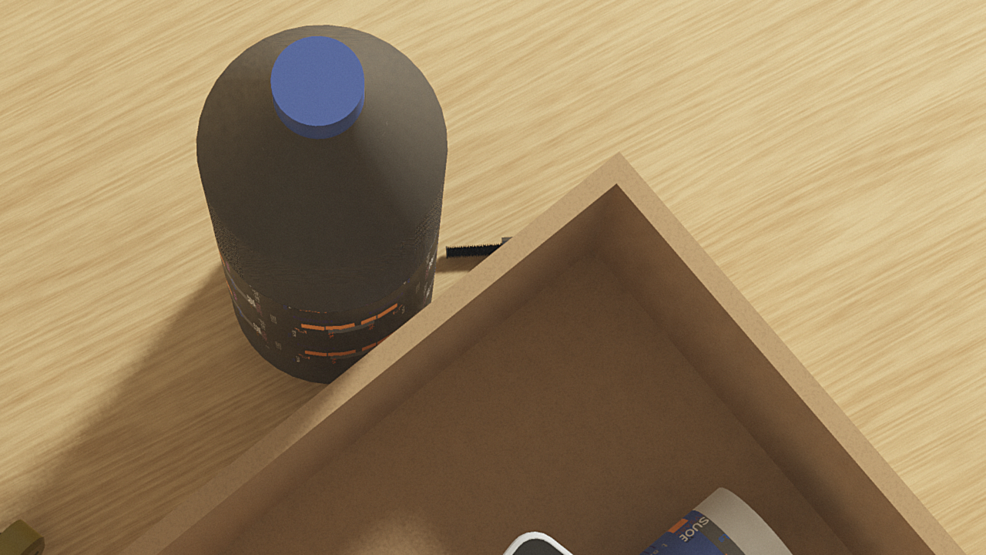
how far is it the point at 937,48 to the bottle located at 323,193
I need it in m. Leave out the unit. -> 0.402
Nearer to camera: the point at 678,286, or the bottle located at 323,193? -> bottle located at 323,193
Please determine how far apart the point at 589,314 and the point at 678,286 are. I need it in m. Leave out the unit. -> 0.086
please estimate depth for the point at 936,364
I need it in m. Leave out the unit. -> 1.153
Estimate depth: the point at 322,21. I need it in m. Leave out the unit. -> 1.174
